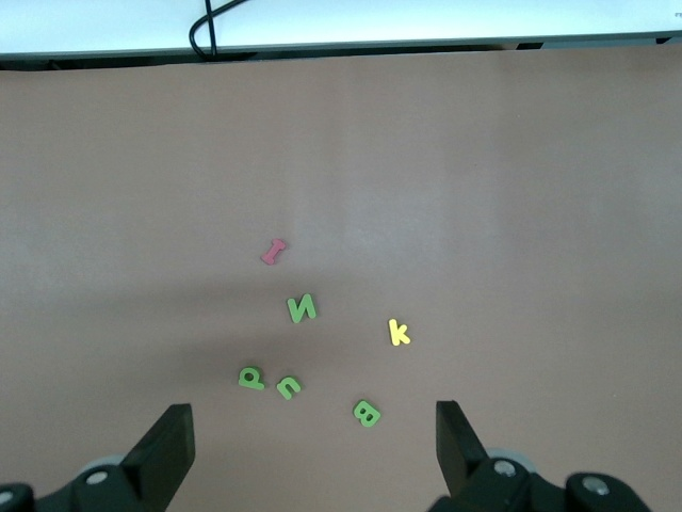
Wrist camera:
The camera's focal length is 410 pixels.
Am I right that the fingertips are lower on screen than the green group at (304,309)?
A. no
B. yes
B

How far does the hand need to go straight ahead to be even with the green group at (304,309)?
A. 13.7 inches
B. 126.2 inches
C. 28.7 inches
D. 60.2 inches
A

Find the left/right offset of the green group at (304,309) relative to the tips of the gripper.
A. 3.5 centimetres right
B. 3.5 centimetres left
B

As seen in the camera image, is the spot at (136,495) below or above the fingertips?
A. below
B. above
A

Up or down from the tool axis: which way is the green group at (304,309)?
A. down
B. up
A

